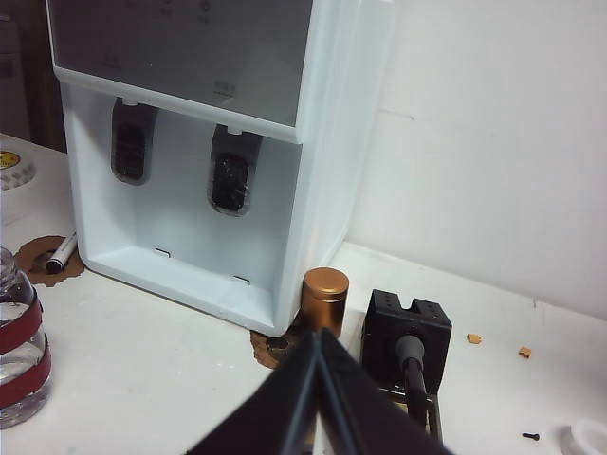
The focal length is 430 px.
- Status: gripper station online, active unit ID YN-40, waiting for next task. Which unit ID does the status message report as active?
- The active unit ID is YN-40.
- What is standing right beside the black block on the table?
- A copper-coloured cylinder is standing next to the black block.
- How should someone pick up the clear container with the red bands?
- Gently, gripping around its sides
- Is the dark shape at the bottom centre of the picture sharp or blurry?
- Blurry and out of focus
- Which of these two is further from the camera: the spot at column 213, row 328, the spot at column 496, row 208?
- Farther: the spot at column 496, row 208
